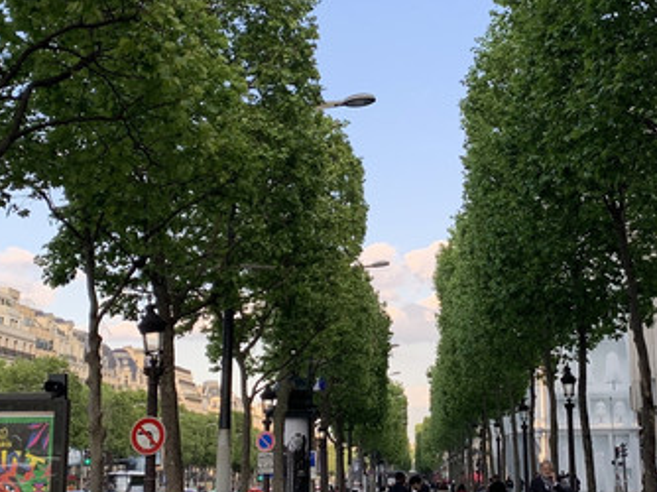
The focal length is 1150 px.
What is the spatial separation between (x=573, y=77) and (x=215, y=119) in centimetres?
779

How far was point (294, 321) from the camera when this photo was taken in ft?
126

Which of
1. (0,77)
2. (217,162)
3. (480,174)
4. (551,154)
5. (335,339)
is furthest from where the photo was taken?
(335,339)

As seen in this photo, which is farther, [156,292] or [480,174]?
[480,174]

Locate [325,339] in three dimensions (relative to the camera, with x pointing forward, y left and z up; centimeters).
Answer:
(4356, 6, -347)

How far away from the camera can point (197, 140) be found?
13353 millimetres

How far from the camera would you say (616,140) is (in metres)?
18.5

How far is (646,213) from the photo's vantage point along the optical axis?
23582 mm

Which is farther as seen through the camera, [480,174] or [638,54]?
[480,174]

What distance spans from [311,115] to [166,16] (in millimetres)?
13667

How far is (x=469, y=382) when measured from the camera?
6099cm

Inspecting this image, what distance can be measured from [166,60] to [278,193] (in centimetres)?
1350

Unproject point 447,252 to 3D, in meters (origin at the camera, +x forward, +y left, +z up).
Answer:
(72.51, -7.56, -0.42)

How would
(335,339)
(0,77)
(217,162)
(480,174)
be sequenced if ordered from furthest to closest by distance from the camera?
(335,339) > (480,174) > (217,162) > (0,77)

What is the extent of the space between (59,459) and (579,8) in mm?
10055

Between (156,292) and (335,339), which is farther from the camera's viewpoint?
(335,339)

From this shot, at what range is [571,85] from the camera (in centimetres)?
2025

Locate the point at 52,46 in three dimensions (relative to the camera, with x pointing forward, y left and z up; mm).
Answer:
(12173, 2850, 2083)

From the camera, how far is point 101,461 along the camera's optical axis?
17907mm

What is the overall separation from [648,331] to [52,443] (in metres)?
65.6

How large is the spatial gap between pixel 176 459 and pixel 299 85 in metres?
8.70

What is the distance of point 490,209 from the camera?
32.0m

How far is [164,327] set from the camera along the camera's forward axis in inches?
878
